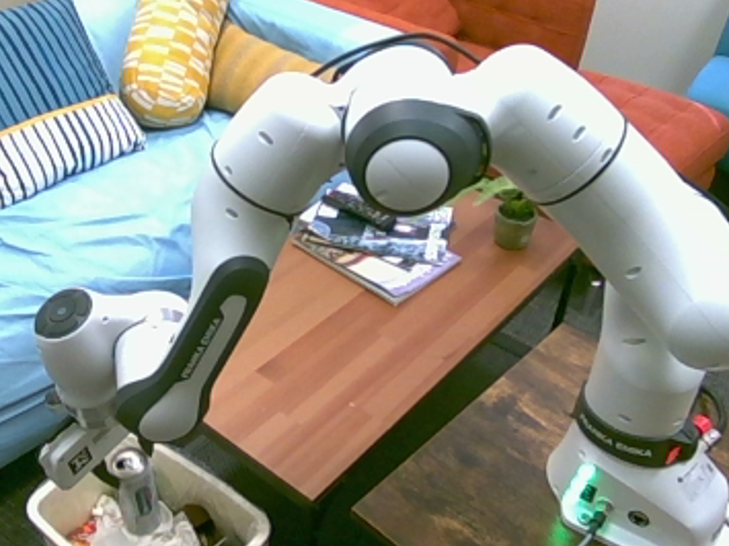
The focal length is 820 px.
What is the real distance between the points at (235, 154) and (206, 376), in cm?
23.7
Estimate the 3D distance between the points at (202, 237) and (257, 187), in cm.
8.1
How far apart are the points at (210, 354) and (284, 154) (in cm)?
22.2
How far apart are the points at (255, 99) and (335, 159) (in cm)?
9.5
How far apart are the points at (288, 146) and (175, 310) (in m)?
0.27
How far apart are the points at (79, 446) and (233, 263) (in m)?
0.36
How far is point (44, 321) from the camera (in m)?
0.89
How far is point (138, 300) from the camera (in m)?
0.93
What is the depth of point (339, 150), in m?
0.78
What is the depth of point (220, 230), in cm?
79.2
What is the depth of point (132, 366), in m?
0.88
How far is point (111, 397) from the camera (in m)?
0.96
